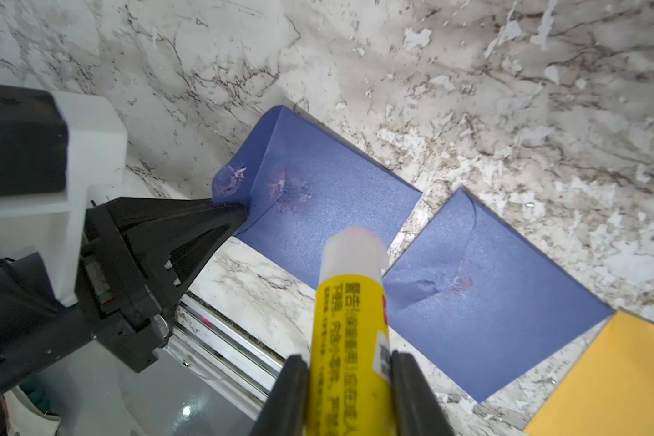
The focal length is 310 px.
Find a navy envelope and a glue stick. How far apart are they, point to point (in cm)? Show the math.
Navy envelope: pixel (486, 306), depth ≈ 20.2 cm
Glue stick: pixel (350, 434), depth ≈ 6.1 cm
Offset in the image plane ≈ 9.6 cm
Depth offset = 20.2 - 6.1 = 14.1 cm
Distance = √(offset in the image plane² + depth offset²) = √(9.6² + 14.1²) = 17.1 cm
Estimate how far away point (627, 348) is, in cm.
17.8
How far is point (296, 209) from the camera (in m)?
0.24
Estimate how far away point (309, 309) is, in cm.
26.1
